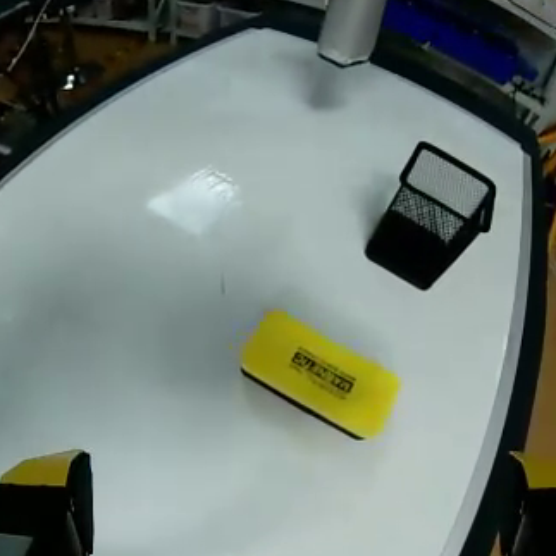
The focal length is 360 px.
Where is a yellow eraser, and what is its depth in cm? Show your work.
Pixel: (334, 384)
Edges: (251, 337), (388, 413)
Size in the image = sqrt((388 - 251)^2 + (413 - 337)^2) = 157 px
Real size ≈ 10.9 cm
Distance = focal length * real size / size in the image = 360 * 10.9 / 157 = 25.0 cm
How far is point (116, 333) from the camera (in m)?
0.26
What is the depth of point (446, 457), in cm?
25.3
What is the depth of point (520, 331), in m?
0.33
